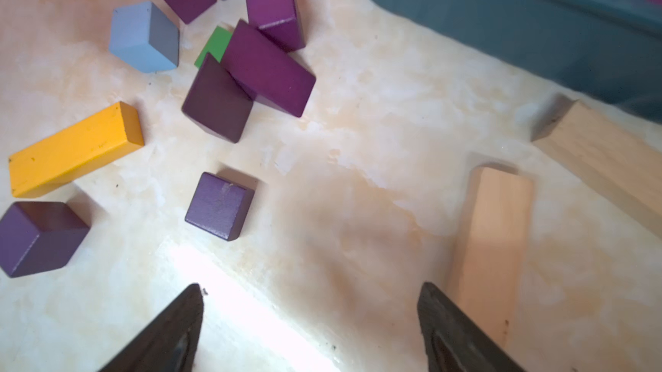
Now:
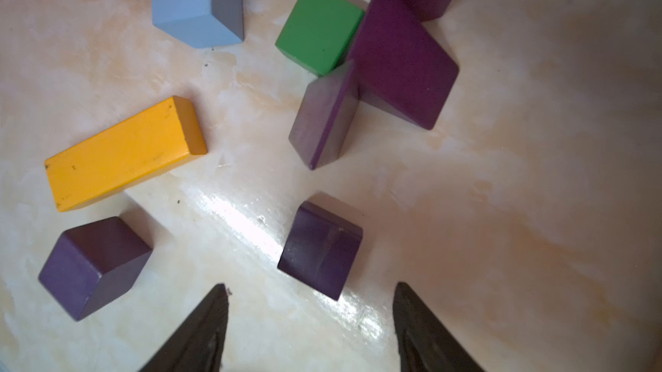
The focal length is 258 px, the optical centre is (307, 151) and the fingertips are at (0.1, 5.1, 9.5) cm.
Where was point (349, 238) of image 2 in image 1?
[237, 190]
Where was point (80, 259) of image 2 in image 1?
[24, 221]
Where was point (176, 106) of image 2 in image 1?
[121, 108]
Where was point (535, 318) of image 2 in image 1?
[374, 244]
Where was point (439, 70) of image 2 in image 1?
[296, 76]
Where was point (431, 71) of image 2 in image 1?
[290, 76]
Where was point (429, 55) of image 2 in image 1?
[287, 66]
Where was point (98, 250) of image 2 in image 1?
[42, 218]
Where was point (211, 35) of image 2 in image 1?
[152, 60]
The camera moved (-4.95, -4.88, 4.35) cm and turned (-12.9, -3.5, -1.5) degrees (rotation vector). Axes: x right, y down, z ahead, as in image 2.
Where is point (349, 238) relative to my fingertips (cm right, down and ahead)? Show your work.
Match in image 1: (237, 190)
Lens distortion: small
Corrected for the turn = (237, 190) rotated by (12.9, 3.5, 1.5) degrees = (254, 130)
Disparity in y = 130 - 238 = -108 px
Pixels from centre = 130 - 151 = -21 px
Depth = (focal length * move down - pixels from centre * move ahead) / disparity = (258 * (-4.88) - (-21) * 4.35) / (-108) = (-1259.04 - (-91.35)) / (-108) = -1167.69 / (-108) = 10.8 cm
Right of the camera ≈ 1.8 cm
Down from the camera ≈ 3.4 cm
Offset = (right, down, depth) - fingertips = (1.8, 3.4, 10.8) - (0.1, 5.1, 9.5) = (1.7, -1.7, 1.3) cm
Would the fingertips close on that exact spot? no
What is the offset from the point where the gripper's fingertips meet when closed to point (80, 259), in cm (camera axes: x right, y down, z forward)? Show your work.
Match in image 1: (24, 221)
Lens distortion: small
Corrected for the turn = (24, 221) rotated by (12.9, 3.5, 1.5) degrees = (63, 152)
Disparity in y = 152 - 259 = -107 px
Pixels from centre = 152 - 151 = 1 px
Depth = (focal length * move down - pixels from centre * move ahead) / disparity = (258 * (-4.88) - 1 * 4.35) / (-107) = (-1259.04 - 4.35) / (-107) = -1263.39 / (-107) = 11.8 cm
Right of the camera ≈ -10.4 cm
Down from the camera ≈ 4.6 cm
Offset = (right, down, depth) - fingertips = (-10.4, 4.6, 11.8) - (0.1, 5.1, 9.5) = (-10.5, -0.5, 2.3) cm
Would the fingertips close on that exact spot? no
